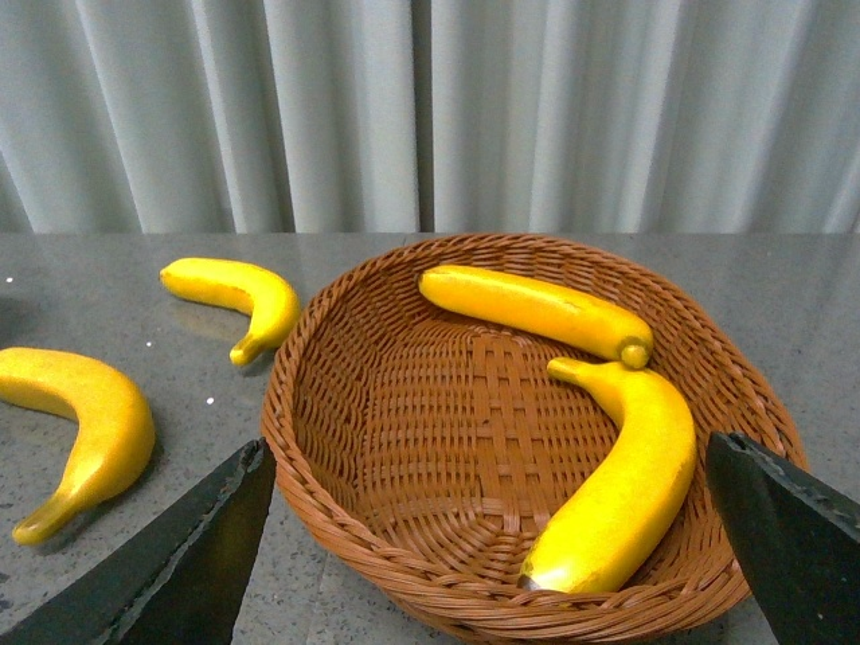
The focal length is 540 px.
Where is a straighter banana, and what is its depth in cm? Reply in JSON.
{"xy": [538, 307], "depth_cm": 38.4}
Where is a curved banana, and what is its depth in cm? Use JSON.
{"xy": [625, 477], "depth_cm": 24.2}
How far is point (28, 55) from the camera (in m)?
0.59
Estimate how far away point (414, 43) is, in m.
0.57
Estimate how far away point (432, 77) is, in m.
0.58
